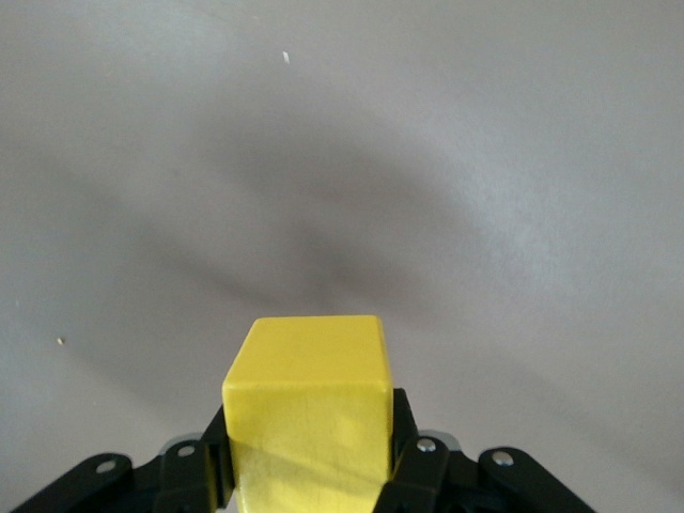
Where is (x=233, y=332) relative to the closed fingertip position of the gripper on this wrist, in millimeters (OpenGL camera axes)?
(-70, 6, -135)

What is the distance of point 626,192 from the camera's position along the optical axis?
0.242 m

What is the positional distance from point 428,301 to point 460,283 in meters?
0.024

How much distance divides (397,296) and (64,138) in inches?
10.34

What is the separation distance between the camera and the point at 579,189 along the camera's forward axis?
246mm

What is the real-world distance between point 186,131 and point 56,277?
157mm

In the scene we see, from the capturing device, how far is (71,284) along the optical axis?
1.033 ft

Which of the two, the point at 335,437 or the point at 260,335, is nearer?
the point at 335,437

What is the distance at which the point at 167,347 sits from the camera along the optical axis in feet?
1.018

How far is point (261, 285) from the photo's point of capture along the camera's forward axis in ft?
0.951

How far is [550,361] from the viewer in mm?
266

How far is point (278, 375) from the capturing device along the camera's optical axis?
0.120 meters

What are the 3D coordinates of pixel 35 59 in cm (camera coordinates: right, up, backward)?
(-21.7, 14.0, -28.9)

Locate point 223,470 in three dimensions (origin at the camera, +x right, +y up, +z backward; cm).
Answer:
(-3.6, -6.3, -12.2)

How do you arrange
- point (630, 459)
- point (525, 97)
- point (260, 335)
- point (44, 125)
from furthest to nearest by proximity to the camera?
point (44, 125)
point (630, 459)
point (525, 97)
point (260, 335)

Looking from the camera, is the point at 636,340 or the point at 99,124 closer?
the point at 636,340

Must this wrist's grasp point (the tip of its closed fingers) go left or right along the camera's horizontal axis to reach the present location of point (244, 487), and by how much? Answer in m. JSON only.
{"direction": "left", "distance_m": 0.019}

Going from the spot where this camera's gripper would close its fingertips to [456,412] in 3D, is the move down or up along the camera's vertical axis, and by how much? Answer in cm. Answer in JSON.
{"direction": "down", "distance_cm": 4.6}

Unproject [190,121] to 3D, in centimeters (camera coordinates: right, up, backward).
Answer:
(-10.4, 9.3, -27.8)

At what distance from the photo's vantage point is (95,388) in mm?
327

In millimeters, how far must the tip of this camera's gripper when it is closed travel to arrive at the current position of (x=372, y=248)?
131

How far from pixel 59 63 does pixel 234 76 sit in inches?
5.12

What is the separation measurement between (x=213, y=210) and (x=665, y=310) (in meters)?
0.296

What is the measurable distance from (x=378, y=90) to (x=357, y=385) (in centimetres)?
19.9

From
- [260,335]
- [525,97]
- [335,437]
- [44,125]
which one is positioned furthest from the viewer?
[44,125]

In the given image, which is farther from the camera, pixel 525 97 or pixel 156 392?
pixel 156 392

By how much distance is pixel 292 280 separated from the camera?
0.285m
